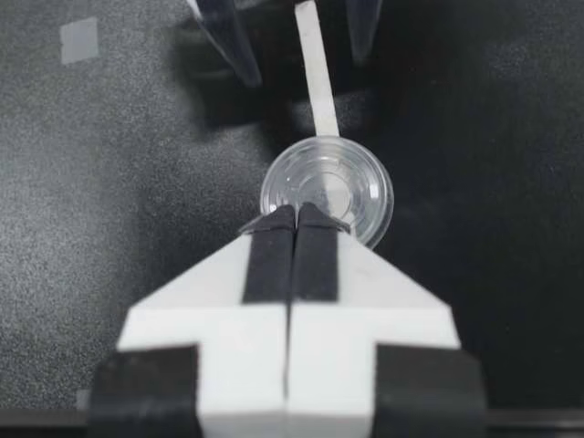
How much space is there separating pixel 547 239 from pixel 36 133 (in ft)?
0.724

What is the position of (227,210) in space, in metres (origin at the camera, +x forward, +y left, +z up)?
(0.238, 0.025, 0.007)

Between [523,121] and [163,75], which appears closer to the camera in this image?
[523,121]

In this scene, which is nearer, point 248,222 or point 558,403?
point 558,403

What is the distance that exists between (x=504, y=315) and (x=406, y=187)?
59 millimetres

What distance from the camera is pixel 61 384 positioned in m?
0.233

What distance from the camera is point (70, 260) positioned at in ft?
0.806

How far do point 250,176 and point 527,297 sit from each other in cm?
11.6

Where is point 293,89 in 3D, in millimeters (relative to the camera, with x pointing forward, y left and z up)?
(245, -2, 58)

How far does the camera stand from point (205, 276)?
0.268 ft

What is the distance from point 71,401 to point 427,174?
0.166 m

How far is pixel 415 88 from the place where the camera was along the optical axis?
23.5 cm

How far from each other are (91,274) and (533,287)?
173 millimetres

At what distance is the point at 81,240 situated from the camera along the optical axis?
0.247 m

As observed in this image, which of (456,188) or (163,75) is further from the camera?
(163,75)

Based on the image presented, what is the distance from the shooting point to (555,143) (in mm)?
219

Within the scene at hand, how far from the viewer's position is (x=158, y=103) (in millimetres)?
256

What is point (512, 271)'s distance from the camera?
0.211 m

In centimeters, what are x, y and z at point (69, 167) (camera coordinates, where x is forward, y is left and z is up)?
(25.7, 9.7, 2.7)

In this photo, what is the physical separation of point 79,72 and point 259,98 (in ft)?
0.289

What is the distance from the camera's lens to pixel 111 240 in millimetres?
244
